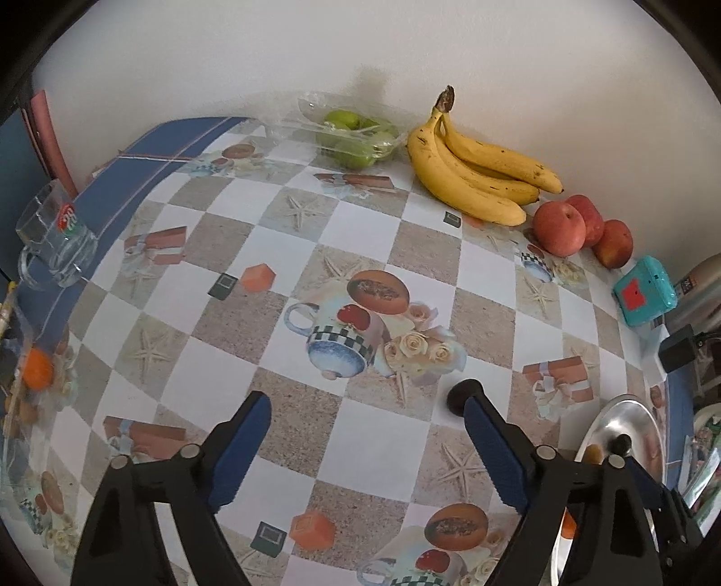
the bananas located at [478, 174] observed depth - 0.296 m
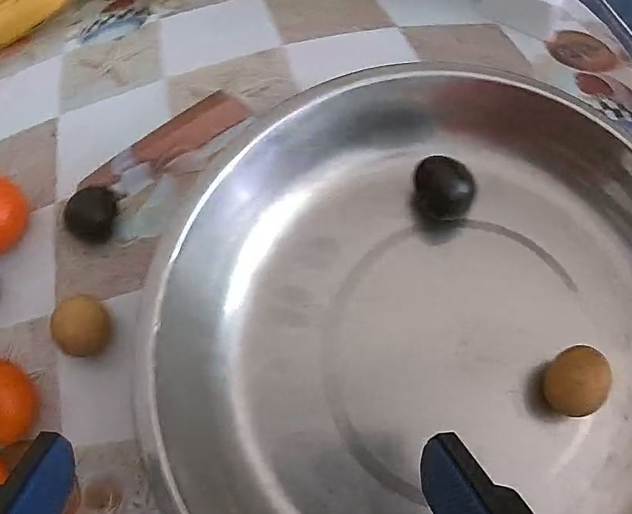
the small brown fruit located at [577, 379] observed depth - 0.146 m
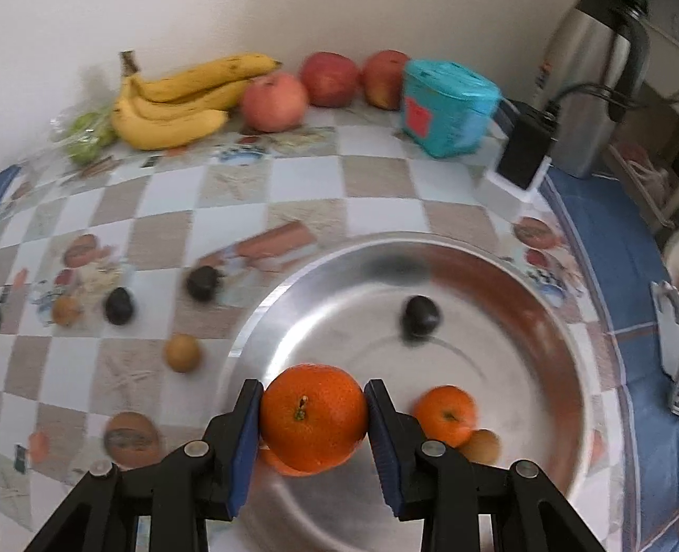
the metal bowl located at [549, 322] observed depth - 0.186 m
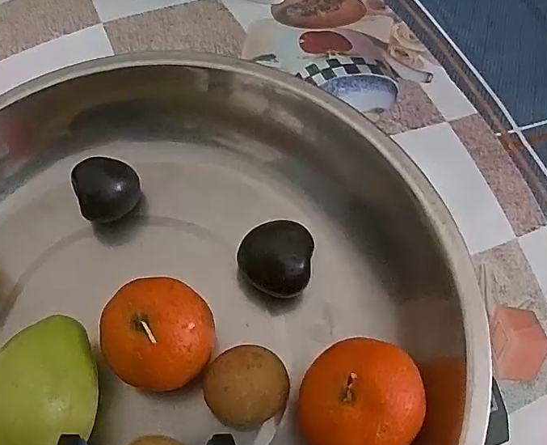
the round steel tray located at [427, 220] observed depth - 0.162 m
